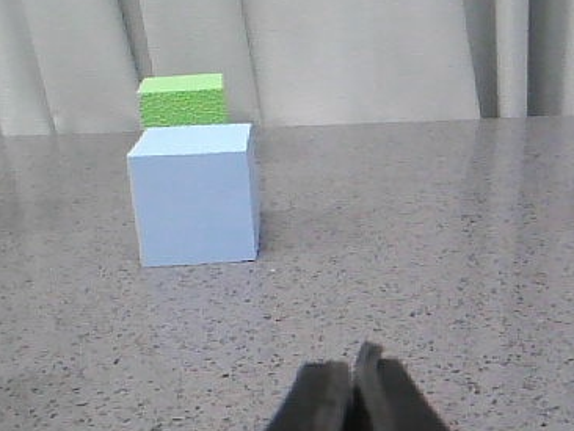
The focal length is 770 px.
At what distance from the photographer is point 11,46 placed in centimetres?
70.3

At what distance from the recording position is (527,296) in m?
0.35

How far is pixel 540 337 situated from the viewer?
1.026 feet

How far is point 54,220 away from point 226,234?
14.6cm

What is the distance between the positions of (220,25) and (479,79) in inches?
9.22

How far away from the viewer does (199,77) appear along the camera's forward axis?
59.8cm

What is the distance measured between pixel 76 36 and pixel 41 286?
345 millimetres

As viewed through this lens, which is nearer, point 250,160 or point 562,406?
point 562,406

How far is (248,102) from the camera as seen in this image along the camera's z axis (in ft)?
2.28

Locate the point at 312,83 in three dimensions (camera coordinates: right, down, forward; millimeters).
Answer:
(23, -118, 693)

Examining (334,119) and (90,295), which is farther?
(334,119)

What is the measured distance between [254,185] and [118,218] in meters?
0.11

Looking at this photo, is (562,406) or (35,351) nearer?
(562,406)

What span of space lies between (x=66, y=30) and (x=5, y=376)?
0.43 meters

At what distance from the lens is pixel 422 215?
1.501ft

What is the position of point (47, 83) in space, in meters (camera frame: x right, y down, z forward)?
(-0.209, -0.115, 0.702)

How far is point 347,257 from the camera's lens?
1.337ft

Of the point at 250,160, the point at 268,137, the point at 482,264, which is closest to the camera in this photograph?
the point at 482,264

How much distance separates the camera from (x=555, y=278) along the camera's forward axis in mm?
364

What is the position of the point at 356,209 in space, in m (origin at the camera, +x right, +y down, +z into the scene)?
(0.044, -0.004, 0.478)

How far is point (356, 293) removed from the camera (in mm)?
364

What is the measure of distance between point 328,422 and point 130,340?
0.26 meters

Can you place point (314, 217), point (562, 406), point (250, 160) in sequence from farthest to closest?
point (314, 217), point (250, 160), point (562, 406)
